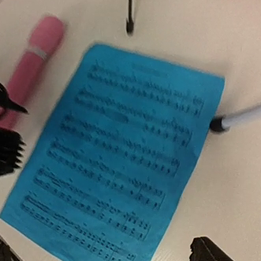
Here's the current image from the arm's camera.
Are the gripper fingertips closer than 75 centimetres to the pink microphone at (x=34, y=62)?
yes
